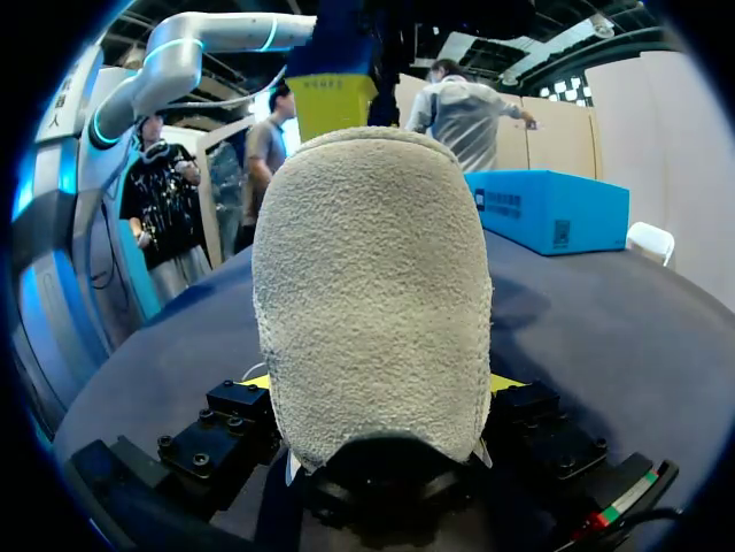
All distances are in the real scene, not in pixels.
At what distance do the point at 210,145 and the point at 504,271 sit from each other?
2.863 meters

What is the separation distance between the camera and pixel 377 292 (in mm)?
52

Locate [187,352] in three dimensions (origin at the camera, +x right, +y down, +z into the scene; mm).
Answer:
(-195, 69, 175)

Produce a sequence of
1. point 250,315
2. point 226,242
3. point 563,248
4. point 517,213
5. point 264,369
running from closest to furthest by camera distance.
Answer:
point 264,369 < point 250,315 < point 563,248 < point 517,213 < point 226,242

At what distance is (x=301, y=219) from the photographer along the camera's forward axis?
53mm

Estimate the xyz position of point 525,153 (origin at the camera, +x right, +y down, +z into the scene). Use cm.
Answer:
(141.9, -129.7, 186.9)

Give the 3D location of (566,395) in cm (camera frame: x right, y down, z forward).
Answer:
(11.3, 6.9, 10.6)

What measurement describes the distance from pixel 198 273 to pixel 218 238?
4.158 ft

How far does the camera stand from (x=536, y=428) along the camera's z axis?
5.2 cm

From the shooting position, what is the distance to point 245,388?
0.076 metres

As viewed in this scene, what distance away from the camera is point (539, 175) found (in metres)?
0.305

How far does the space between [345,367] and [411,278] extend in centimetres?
2.4

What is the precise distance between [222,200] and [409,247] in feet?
8.635

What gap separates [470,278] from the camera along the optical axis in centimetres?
5.6

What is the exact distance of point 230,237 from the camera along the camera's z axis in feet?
6.740

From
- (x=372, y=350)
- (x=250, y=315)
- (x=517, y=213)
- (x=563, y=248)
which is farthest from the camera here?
(x=517, y=213)

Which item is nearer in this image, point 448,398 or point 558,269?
point 448,398

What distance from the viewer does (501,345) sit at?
164 millimetres

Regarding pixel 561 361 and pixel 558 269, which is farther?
pixel 558 269

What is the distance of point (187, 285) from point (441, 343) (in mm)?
1531

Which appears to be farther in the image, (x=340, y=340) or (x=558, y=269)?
(x=558, y=269)

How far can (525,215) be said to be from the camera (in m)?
0.370

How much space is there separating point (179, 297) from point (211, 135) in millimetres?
2593
